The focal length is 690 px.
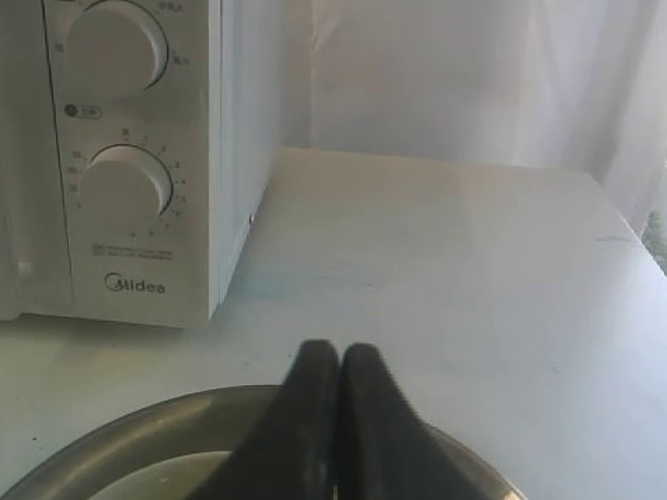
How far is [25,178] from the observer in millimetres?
381

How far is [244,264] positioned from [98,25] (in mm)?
265

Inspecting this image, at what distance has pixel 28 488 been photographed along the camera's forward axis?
1.082ft

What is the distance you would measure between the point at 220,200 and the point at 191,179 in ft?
0.144

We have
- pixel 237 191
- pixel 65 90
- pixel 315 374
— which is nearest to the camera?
pixel 315 374

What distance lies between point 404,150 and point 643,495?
547 millimetres

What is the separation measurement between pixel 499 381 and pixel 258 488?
39.9 centimetres

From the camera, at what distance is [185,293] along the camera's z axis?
0.432 m

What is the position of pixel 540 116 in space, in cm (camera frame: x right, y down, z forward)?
(24.8, -16.0, 82.1)

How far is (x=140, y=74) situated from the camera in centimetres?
34.2

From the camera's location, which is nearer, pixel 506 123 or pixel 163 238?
pixel 163 238

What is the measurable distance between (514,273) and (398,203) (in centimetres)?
15.5

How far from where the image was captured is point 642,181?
83.1 cm

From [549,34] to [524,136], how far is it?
12.4cm

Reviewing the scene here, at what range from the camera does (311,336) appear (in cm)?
48.0

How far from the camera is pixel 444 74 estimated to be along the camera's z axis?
2.640ft

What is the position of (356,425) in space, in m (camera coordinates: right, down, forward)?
(0.003, 0.022, 0.090)

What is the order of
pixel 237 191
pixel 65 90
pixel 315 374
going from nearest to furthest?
pixel 315 374 < pixel 65 90 < pixel 237 191

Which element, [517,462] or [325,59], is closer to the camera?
[517,462]

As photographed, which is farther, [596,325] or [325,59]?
[325,59]

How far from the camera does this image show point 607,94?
80.5cm

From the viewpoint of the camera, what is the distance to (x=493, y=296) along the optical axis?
0.545 m

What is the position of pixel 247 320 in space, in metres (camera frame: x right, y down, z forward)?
(-0.061, 0.049, 0.494)
